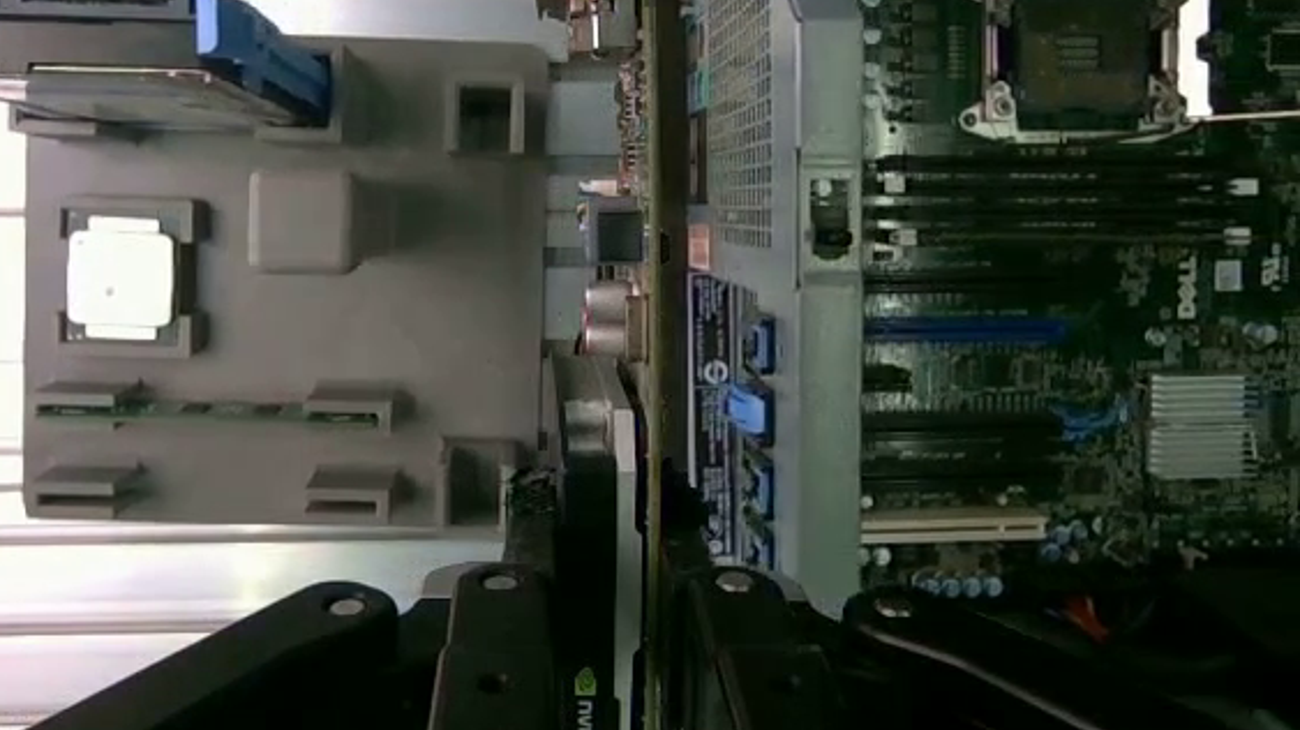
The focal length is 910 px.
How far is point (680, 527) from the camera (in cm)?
13.7
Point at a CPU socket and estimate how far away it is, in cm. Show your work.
Position in the image: (1077, 33)
Edges: (984, 53), (1176, 53)
Size in the image = 1176 - 984 = 192 px
Physical size ≈ 8.3 cm
Depth = focal length × physical size / size in the image = 910 × 8.3 / 192 = 39.3 cm
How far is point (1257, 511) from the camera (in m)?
0.390
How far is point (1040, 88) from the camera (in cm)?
37.8
